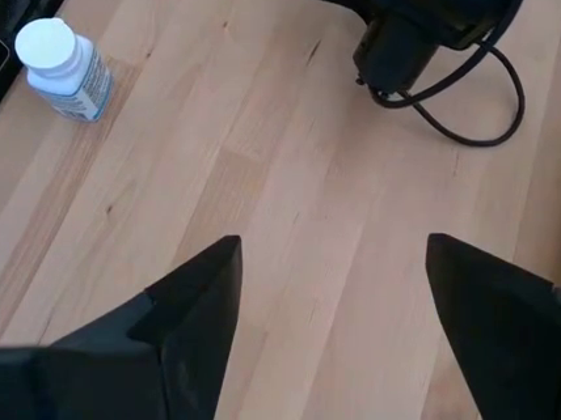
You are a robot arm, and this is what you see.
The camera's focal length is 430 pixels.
How would the gripper need to translate, in its own coordinates, for its tips to touch the white bottle? For the tool tip to get to the white bottle, move it 0.179 meters to the left, 0.020 meters up and 0.222 meters forward.
How should the TCP move, along its own three axes, to reach the white cap? The fingertips will meet the white cap after a gripper-frame move of 0.189 meters to the left, 0.043 meters up and 0.218 meters forward.
